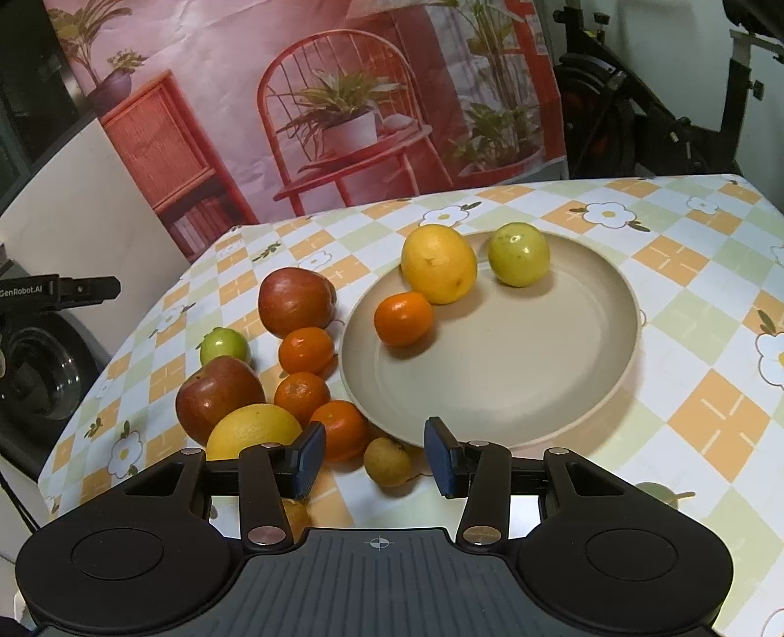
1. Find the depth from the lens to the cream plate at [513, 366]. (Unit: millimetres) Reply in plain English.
The cream plate at [513, 366] appears at a camera distance of 213 millimetres.
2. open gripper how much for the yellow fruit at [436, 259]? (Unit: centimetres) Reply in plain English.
The breadth of the yellow fruit at [436, 259] is about 5.9 centimetres.
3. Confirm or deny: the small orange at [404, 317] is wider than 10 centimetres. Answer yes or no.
No.
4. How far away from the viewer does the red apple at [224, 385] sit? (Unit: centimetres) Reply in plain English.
In this image, the depth of the red apple at [224, 385] is roughly 22.6 centimetres.
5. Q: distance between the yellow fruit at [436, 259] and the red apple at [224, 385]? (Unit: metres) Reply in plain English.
In the real scene, the yellow fruit at [436, 259] and the red apple at [224, 385] are separated by 0.164 metres, point to point.
